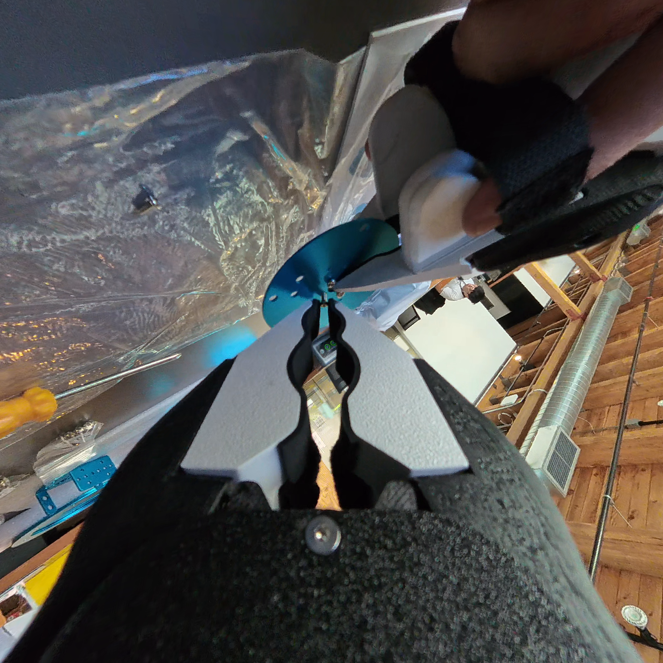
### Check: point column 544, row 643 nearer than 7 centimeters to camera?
Yes.

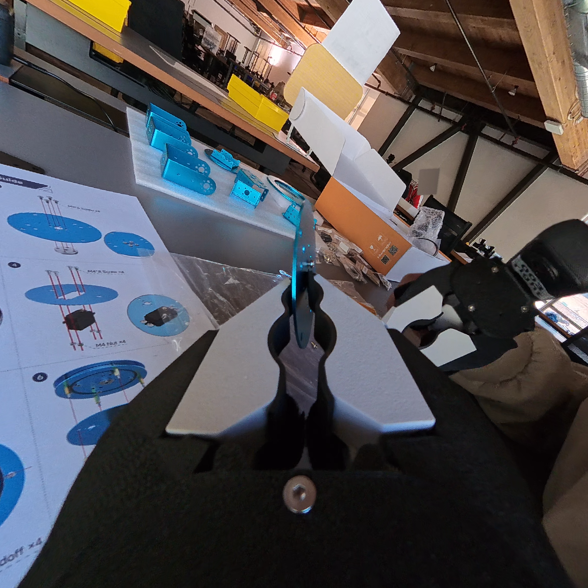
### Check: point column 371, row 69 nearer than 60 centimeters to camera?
No.

